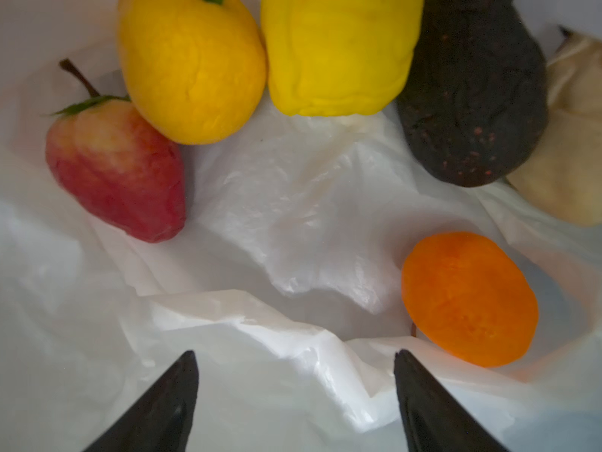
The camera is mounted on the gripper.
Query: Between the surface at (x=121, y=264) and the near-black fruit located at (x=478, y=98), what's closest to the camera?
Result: The near-black fruit located at (x=478, y=98)
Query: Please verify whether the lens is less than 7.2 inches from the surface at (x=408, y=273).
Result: Yes
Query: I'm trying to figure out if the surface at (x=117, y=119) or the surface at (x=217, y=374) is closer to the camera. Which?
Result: The surface at (x=117, y=119)
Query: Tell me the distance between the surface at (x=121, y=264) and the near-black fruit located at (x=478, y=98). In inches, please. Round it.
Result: Approx. 8 inches
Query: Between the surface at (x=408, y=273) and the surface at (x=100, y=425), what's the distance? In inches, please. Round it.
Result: Approx. 9 inches
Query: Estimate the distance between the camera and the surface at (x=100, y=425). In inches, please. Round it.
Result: Approx. 7 inches
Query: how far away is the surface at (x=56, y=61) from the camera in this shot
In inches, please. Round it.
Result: Approx. 6 inches
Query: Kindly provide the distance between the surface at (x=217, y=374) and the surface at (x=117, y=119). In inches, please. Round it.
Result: Approx. 6 inches
